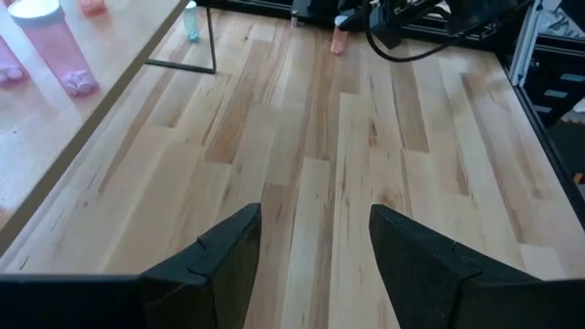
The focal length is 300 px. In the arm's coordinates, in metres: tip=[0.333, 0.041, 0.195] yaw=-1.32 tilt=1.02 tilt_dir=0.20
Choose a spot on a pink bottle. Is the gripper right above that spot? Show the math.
Pink bottle: pixel (47, 39)
Where the gripper would land: (287, 327)
Error right in the picture ≈ -0.169 m
Error up in the picture ≈ 0.128 m
Picture right, in the arm's axes = (cos(yaw), sin(yaw)) = (cos(-1.32), sin(-1.32)) = (0.248, -0.969)
Picture up, in the arm's axes = (-sin(yaw), cos(yaw)) = (0.969, 0.248)
Move = error right * picture right + error up * picture up = -0.169 * (0.248, -0.969) + 0.128 * (0.969, 0.248) = (0.082, 0.196) m
New position = tip + move = (0.333, 0.041) + (0.082, 0.196) = (0.415, 0.237) m
Distance to move = sqrt(0.082^2 + 0.196^2) = 0.212 m
Lined up (within 0.02 m)? 0.212 >= 0.02, so no
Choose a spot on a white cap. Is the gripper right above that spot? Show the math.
White cap: pixel (27, 15)
Where the gripper would land: (287, 327)
Error right in the picture ≈ -0.169 m
Error up in the picture ≈ 0.126 m
Picture right, in the arm's axes = (cos(yaw), sin(yaw)) = (cos(-1.32), sin(-1.32)) = (0.248, -0.969)
Picture up, in the arm's axes = (-sin(yaw), cos(yaw)) = (0.969, 0.248)
Move = error right * picture right + error up * picture up = -0.169 * (0.248, -0.969) + 0.126 * (0.969, 0.248) = (0.080, 0.195) m
New position = tip + move = (0.333, 0.041) + (0.080, 0.195) = (0.413, 0.236) m
Distance to move = sqrt(0.080^2 + 0.195^2) = 0.211 m
Lined up (within 0.02 m)? 0.211 >= 0.02, so no
